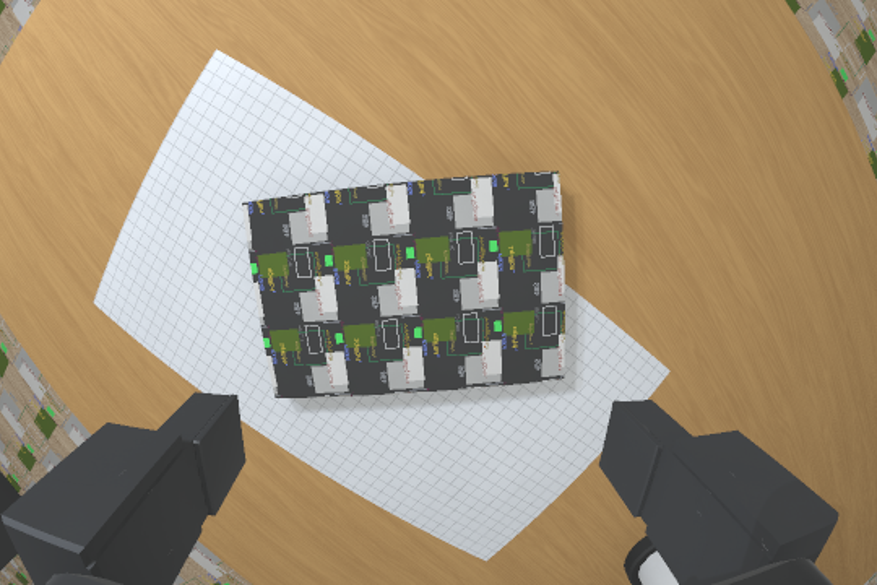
(1) Along the approach direction, how far is the book past the fingertips? Give it in cm. Digits only.
Solution: 21.8
(2) Please estimate how far the spot at (611, 376) lies ahead of the gripper tips along its pointing axis. Give it in cm. Digits only.
Solution: 22.9
(3) sideways + vertical offset from gripper axis to the book
Give it in cm.
Solution: 0.0 left / 0.2 up
(4) How far forward until the jaws are level with the spot at (354, 286)? Give it in cm. Digits only.
Solution: 22.0
(5) left/right + up/down from the tool axis to the spot at (354, 286)
Give it in cm.
Solution: 4.3 left / 0.0 up
(6) Does the spot at (751, 109) lie left or right of the jaws?
Solution: right
(7) image from the wrist: is it up or down to get on the spot at (751, 109)
Solution: up
(8) Is the spot at (751, 109) still farther away than 40 cm along the line the tool tip is pointing? Yes or no?
Solution: no
